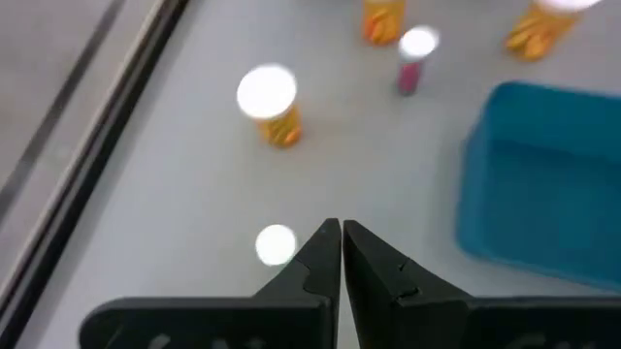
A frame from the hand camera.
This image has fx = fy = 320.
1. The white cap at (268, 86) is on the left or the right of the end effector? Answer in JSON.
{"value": "left"}
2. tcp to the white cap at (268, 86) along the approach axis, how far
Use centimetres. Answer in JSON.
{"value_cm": 14.4}
